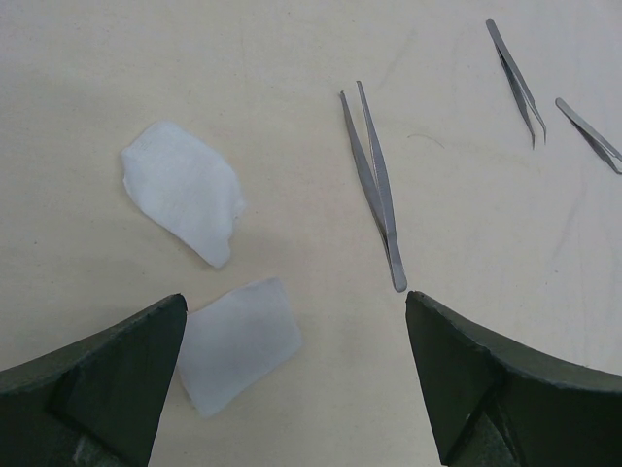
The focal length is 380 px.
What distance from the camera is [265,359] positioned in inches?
7.84

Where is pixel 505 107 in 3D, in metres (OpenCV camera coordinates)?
(0.159, -0.109, 0.317)

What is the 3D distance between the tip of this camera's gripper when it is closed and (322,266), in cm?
7.6

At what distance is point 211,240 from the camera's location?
0.624 ft

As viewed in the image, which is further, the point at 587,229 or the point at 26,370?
the point at 587,229

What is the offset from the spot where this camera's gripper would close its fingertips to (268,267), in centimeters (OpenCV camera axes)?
(-1.9, -0.8, 6.1)

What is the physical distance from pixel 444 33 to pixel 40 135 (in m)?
0.28

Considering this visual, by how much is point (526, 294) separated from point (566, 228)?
0.08m

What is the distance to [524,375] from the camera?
0.07 meters

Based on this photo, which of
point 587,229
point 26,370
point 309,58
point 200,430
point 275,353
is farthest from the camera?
point 587,229

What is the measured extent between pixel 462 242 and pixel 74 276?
23.8cm

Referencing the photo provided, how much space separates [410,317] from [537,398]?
79 mm

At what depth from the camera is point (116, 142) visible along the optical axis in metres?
0.18

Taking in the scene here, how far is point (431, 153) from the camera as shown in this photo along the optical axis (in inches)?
10.75

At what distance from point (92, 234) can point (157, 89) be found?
0.269 feet

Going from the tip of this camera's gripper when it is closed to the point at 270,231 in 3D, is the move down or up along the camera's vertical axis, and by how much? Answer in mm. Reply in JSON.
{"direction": "up", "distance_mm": 28}

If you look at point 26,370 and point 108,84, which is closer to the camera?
point 26,370

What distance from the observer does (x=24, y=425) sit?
0.06 metres

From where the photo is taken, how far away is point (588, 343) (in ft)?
1.04

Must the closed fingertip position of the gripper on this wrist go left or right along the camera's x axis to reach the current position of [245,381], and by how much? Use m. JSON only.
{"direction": "left", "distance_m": 0.029}

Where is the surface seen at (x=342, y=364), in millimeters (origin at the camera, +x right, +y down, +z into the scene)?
(15, 74, 219)

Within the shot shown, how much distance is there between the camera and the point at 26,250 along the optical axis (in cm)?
16.4

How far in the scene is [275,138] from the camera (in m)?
0.22

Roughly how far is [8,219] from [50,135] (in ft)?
0.14

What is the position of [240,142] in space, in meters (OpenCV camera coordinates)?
(-0.043, -0.053, 0.212)

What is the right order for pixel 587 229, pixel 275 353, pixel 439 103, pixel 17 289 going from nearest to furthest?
pixel 17 289 < pixel 275 353 < pixel 439 103 < pixel 587 229
